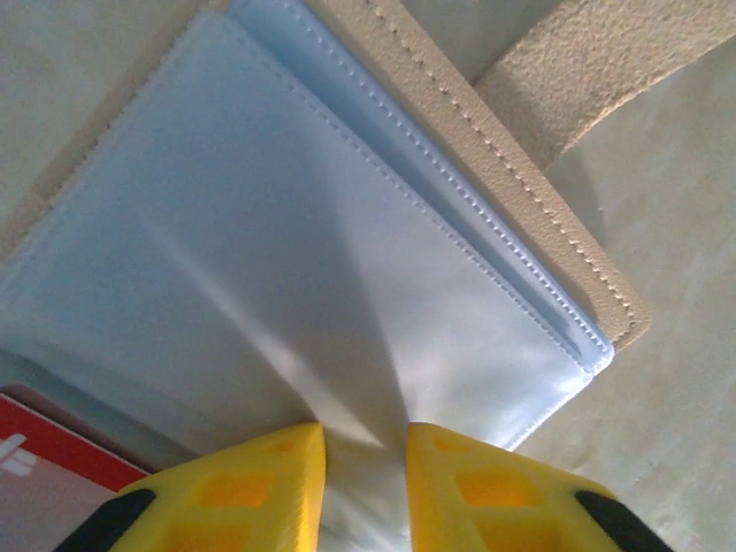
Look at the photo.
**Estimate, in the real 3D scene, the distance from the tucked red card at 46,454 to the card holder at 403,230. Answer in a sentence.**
The real-world distance between the tucked red card at 46,454 and the card holder at 403,230 is approximately 7.3 cm.

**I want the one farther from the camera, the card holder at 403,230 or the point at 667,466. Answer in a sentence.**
Of the card holder at 403,230 and the point at 667,466, the one sitting further away is the point at 667,466.

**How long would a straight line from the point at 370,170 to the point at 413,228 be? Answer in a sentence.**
The vector from the point at 370,170 to the point at 413,228 has a length of 1.3 cm.

